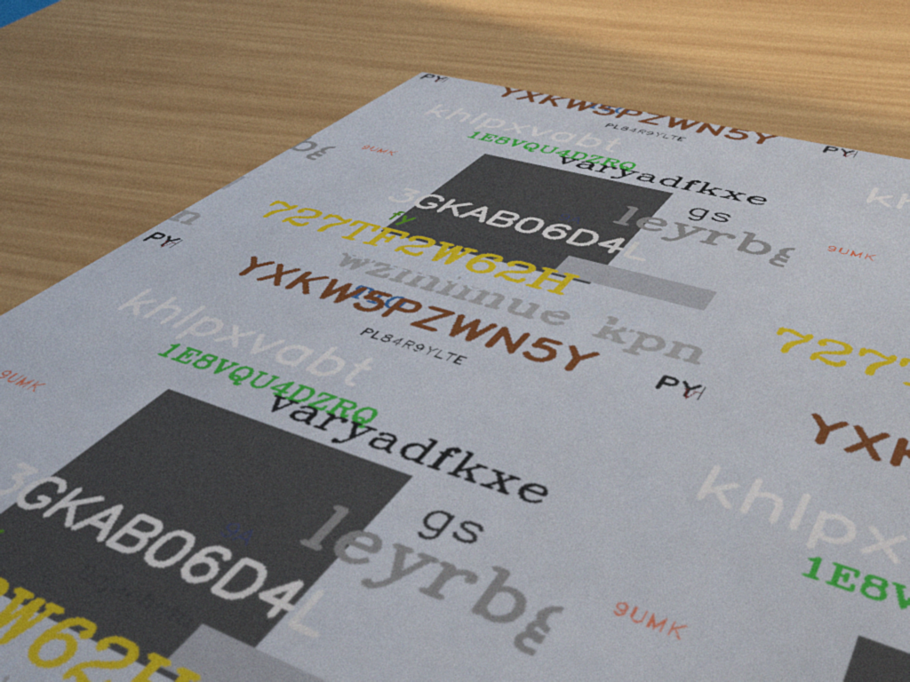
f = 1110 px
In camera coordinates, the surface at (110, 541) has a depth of 0.18 meters.
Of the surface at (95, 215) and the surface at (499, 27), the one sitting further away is the surface at (499, 27).
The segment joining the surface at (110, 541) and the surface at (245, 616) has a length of 0.03 meters.
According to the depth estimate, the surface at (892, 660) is 0.16 meters from the camera.
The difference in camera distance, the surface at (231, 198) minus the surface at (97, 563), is 0.11 meters.
